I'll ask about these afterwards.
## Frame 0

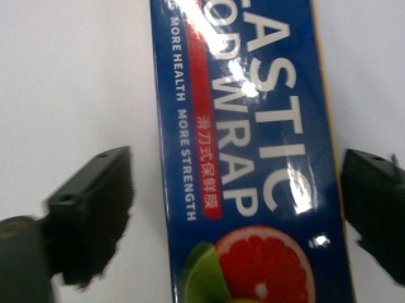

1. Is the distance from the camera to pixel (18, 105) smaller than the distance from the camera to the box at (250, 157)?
no
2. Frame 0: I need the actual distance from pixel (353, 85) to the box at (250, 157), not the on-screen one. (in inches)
3.6 inches
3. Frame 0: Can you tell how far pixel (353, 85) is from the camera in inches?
5.5 inches
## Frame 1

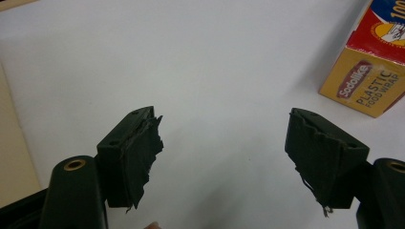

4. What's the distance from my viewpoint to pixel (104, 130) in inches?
6.9 inches
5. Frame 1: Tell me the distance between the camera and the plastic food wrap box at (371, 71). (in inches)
6.0 inches
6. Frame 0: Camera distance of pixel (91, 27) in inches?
5.3 inches
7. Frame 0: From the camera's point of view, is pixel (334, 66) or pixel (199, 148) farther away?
pixel (334, 66)
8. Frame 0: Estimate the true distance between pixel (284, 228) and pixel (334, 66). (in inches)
4.1 inches
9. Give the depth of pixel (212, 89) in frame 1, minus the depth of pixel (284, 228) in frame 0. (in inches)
5.0 inches
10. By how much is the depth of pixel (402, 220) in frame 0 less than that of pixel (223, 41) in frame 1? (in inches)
7.1 inches
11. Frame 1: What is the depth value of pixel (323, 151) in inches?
3.0 inches
